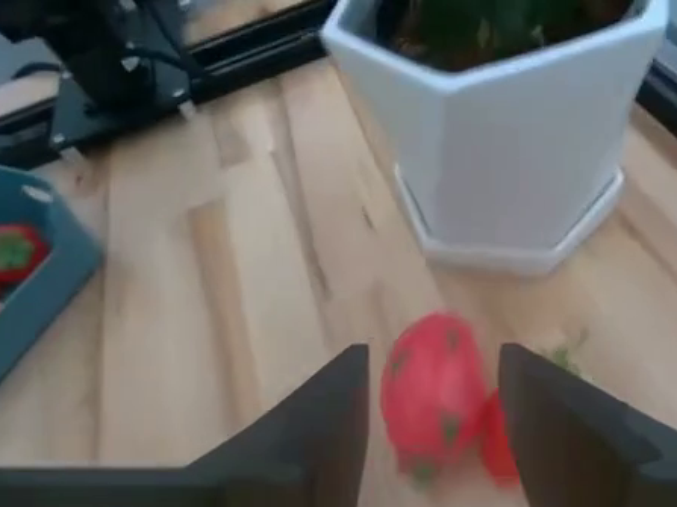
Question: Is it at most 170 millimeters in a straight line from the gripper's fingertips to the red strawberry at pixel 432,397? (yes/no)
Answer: yes

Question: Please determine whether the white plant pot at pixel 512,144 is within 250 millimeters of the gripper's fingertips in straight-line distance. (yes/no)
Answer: yes

